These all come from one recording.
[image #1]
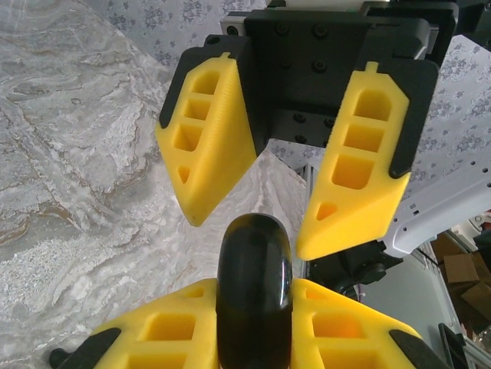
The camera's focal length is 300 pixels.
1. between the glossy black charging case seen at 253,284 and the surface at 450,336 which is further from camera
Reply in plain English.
The surface at 450,336 is further.
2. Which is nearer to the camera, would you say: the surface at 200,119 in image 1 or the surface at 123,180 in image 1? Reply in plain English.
Closer: the surface at 200,119 in image 1
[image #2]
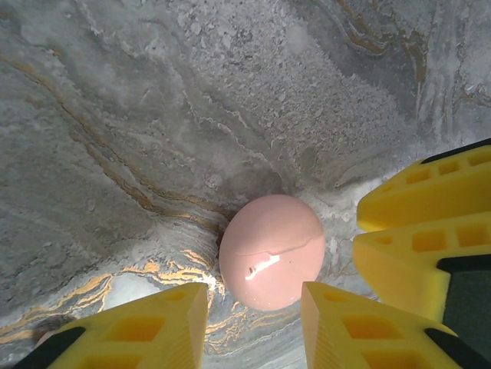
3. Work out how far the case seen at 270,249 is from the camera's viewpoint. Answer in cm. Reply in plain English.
Approximately 11.8 cm.
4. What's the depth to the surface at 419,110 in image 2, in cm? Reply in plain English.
Its depth is about 18.8 cm.
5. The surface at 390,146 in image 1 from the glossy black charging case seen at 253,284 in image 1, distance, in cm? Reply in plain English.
About 5.7 cm apart.
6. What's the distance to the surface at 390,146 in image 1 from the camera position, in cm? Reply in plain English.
Estimated at 9.0 cm.
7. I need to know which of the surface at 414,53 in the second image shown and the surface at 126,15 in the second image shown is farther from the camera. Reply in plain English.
The surface at 414,53 in the second image shown, it's more distant.
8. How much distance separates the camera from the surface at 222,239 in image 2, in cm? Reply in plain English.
12.9 cm or so.
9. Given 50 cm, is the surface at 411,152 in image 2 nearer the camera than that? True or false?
true
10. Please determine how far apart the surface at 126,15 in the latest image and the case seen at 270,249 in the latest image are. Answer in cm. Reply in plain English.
About 9.7 cm.
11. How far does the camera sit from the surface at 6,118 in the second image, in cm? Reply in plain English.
Around 8.6 cm.
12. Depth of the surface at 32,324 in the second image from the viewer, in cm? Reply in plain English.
I'd estimate 9.7 cm.
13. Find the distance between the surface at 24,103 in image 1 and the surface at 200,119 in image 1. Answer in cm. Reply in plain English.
Around 36.0 cm.
